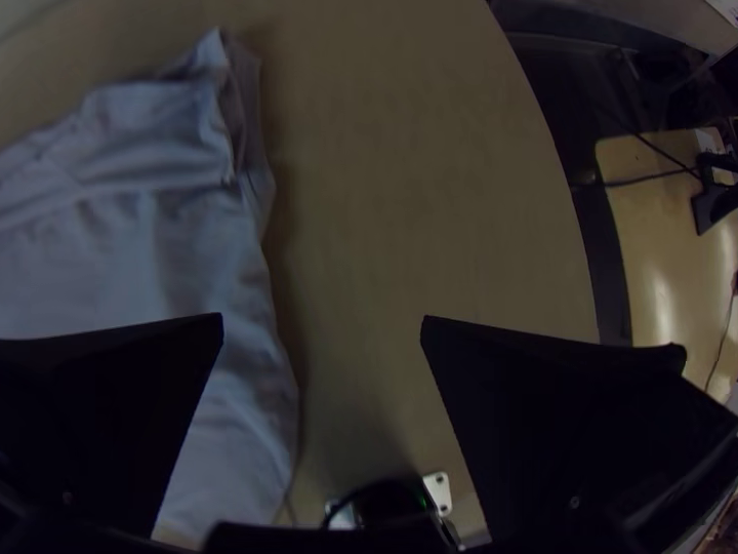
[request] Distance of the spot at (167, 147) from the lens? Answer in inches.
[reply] 9.9 in
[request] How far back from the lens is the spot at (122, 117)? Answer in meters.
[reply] 0.241 m
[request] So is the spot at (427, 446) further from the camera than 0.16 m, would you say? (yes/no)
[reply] yes
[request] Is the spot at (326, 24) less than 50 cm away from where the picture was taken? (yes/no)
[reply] yes
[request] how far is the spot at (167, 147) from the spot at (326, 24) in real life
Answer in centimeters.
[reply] 20.1 cm
